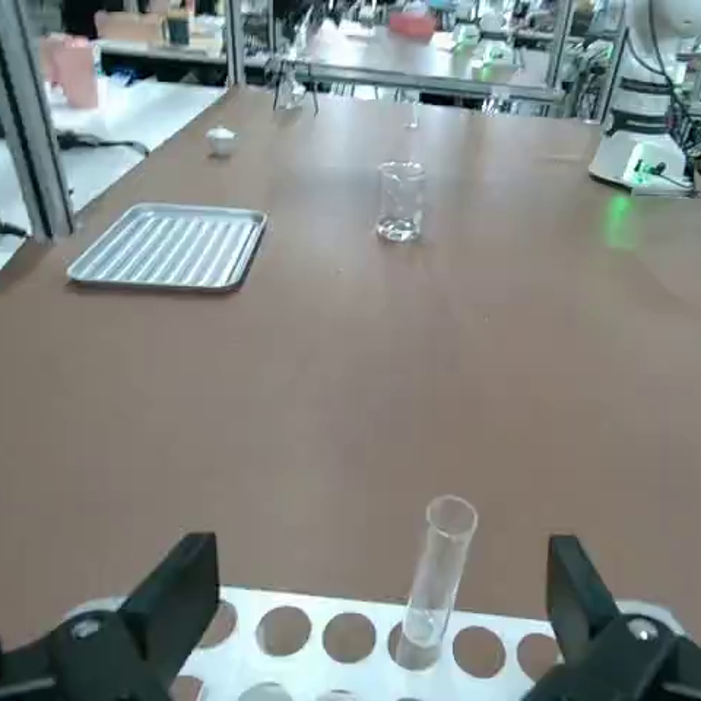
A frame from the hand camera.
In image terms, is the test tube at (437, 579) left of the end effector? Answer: No.
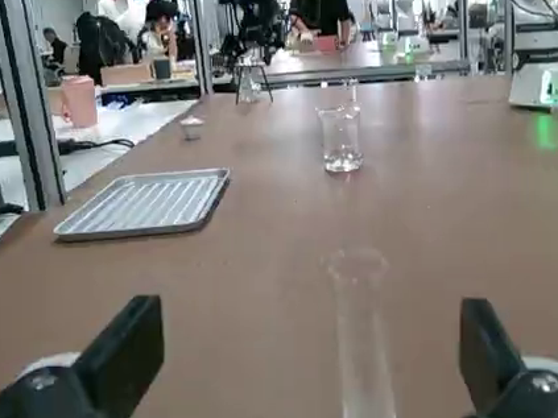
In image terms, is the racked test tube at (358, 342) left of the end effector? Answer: No.
